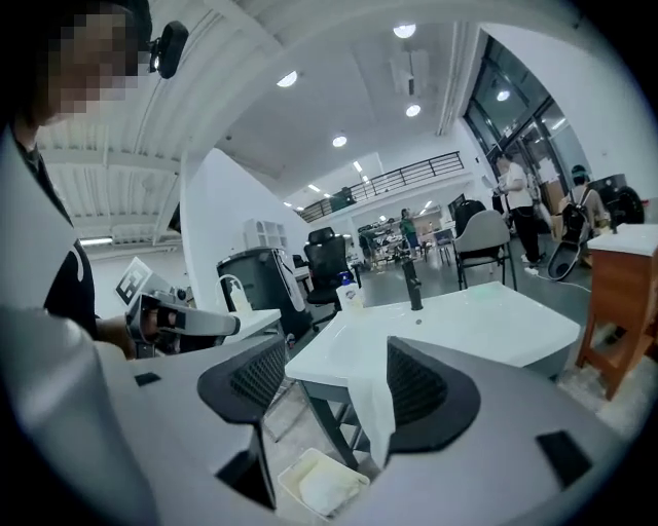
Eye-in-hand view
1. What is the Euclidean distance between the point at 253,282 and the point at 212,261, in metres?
about 0.551 metres
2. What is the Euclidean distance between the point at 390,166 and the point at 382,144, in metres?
about 0.956 metres
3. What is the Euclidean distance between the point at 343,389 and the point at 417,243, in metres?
about 4.515 metres
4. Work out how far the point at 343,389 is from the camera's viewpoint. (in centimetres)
about 29.9 centimetres
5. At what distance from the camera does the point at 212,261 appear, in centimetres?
about 137.9 centimetres
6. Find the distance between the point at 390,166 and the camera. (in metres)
about 5.202 metres
